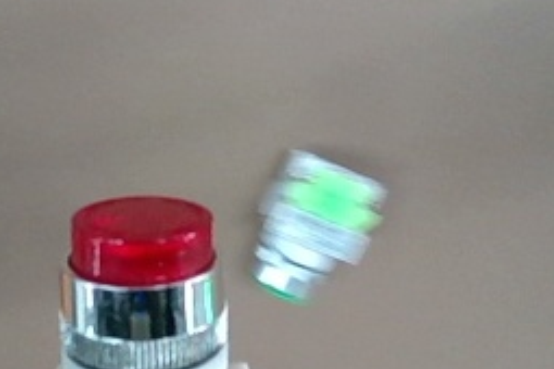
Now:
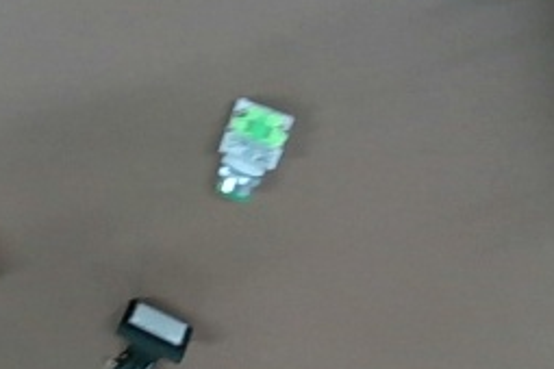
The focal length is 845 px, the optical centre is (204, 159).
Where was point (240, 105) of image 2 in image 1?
[299, 161]
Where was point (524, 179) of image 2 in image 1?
out of view
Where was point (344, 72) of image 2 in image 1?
[452, 117]
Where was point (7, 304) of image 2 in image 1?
out of view
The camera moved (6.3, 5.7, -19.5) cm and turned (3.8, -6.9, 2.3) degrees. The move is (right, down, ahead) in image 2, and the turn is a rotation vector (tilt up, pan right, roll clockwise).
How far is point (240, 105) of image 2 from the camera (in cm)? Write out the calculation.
Same point in image 1: (299, 161)
Lens distortion: small
Without the rotation = (299, 161) rotated by (-3.8, 6.9, -2.3) degrees = (405, 212)
Disparity in x = 405 − 240 = 165 px
Pixels from centre = 405 − 204 = 201 px
Depth = (focal length × move right − pixels from centre × move ahead) / disparity = (845 × 6.3 − 201 × (-19.5)) / 165 = (5323.5 − (-3919.5)) / 165 = 9243 / 165 = 56.0 cm
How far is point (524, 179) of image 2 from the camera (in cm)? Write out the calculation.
Same point in image 1: out of view, so can't triangulate
Depth ≈ 56.8 cm
